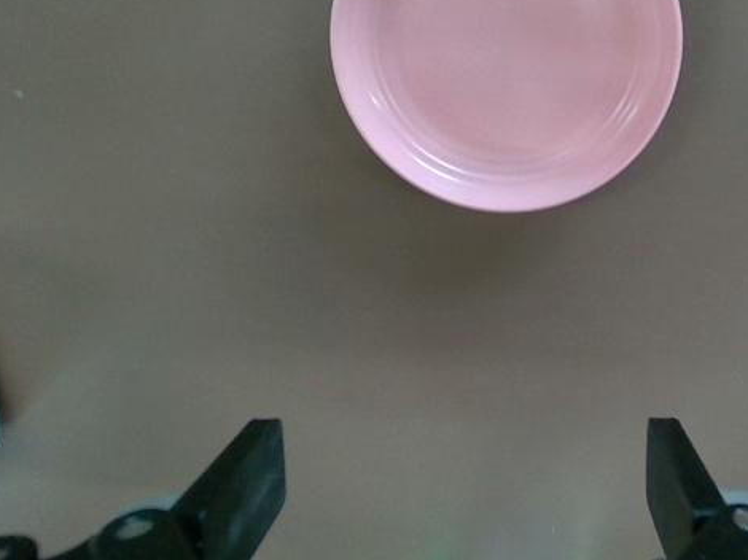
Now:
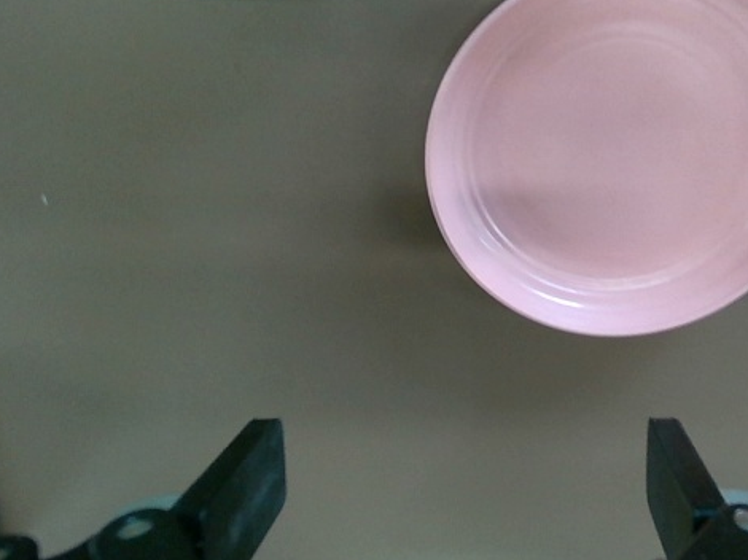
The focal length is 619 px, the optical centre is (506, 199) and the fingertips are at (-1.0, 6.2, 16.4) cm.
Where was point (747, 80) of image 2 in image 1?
out of view
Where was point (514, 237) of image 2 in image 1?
[423, 127]
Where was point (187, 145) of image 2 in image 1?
[137, 43]
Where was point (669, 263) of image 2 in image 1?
[559, 148]
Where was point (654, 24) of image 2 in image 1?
out of view
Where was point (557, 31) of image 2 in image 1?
out of view
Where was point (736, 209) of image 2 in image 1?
[612, 94]
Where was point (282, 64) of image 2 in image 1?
out of view
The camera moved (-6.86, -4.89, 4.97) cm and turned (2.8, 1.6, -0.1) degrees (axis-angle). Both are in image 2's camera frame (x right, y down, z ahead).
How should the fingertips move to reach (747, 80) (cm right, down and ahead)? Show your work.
Match in image 1: out of view, so can't triangulate
Depth ≈ 30.2 cm
Right of the camera = (x − centre x) × depth / focal length = (747 − 506) × 30.2 / 619 = 11.8 cm
Down from the camera = (y − centre y) × depth / focal length = (80 − 199) × 30.2 / 619 = -5.8 cm
From the fingertips = (right, down, depth) − fingertips = (11.8, -5.8, 30.2) − (-1.0, 6.2, 16.4) = (12.8, -12.0, 13.8) cm
Would closing now pinch that exact spot? no
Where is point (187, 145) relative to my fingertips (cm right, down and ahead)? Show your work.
Match in image 1: (137, 43)
Lens distortion: small
Without the rotation = (137, 43) rotated by (-2.8, -1.6, 0.1) degrees = (118, 72)
Shift in y = 72 − 145 = -73 px
Pixels from centre = 72 − 199 = -127 px
Depth = (focal length × move down − pixels from centre × move ahead) / shift = (619 × (-4.89) − (-127) × 4.97) / (-73) = (-3026.91 − (-631.19)) / (-73) = -2395.72 / (-73) = 32.8 cm
Right of the camera = (x − centre x) × depth / focal length = (187 − 506) × 32.8 / 619 = -16.9 cm
Down from the camera = (y − centre y) × depth / focal length = (145 − 199) × 32.8 / 619 = -2.9 cm
From the fingertips = (right, down, depth) − fingertips = (-16.9, -2.9, 32.8) − (-1.0, 6.2, 16.4) = (-15.9, -9.1, 16.4) cm
Would closing now pinch that exact spot? no
